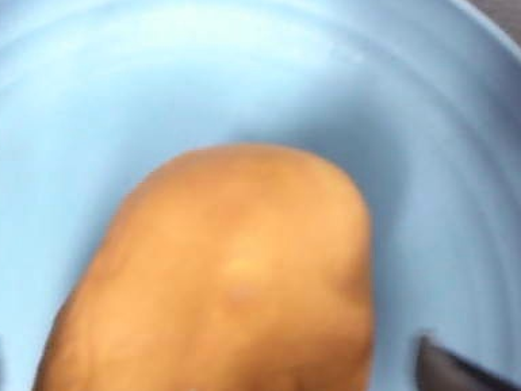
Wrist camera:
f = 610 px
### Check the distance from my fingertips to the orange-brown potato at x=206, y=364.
1.4 in

